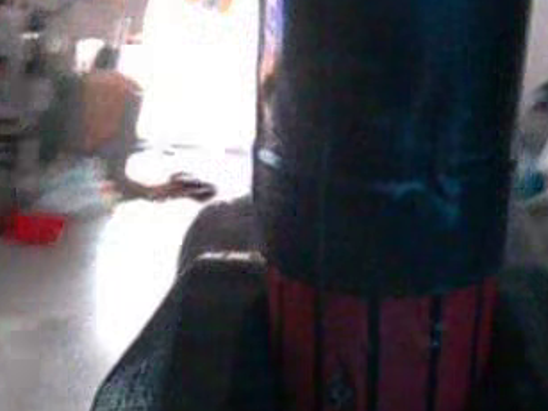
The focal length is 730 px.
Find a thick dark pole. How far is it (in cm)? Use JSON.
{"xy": [390, 201], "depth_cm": 5.8}
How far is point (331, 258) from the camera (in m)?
0.060
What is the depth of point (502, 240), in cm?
6.3
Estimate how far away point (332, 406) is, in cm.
6.4
